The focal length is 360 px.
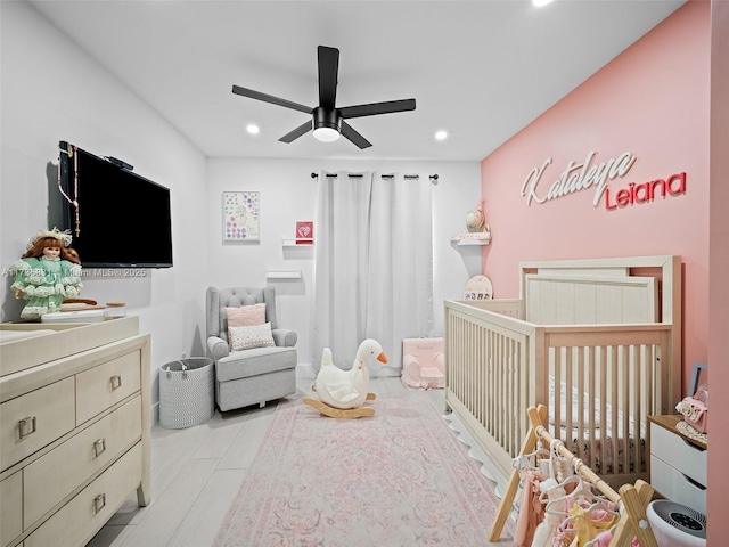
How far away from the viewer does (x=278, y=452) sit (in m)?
2.30

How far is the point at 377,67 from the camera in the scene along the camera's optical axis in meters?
2.15

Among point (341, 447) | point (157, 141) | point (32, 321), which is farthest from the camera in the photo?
point (157, 141)

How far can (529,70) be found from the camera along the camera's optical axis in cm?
220

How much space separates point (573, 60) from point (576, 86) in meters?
0.35

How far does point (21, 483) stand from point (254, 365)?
188 cm

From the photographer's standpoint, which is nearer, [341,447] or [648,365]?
[648,365]

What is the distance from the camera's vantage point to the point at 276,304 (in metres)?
3.94

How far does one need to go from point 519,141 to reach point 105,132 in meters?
3.15

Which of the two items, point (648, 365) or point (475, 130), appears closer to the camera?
point (648, 365)

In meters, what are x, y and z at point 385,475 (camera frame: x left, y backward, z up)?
(-0.12, -2.03, -1.13)

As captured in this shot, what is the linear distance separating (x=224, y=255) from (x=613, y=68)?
11.8 feet

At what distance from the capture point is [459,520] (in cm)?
167

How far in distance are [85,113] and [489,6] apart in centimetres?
219

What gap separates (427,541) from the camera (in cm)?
154

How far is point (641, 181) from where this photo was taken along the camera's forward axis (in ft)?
6.37

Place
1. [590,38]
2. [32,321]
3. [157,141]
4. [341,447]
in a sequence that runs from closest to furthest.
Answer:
1. [32,321]
2. [590,38]
3. [341,447]
4. [157,141]

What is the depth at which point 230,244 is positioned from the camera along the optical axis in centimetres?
391

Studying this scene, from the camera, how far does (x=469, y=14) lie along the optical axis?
172 centimetres

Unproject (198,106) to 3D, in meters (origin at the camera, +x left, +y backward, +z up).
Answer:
(1.21, -2.66, 1.22)

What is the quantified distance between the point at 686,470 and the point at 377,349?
189 centimetres

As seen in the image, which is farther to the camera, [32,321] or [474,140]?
[474,140]

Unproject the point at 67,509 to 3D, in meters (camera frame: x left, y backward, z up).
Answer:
(1.01, -1.23, -0.80)
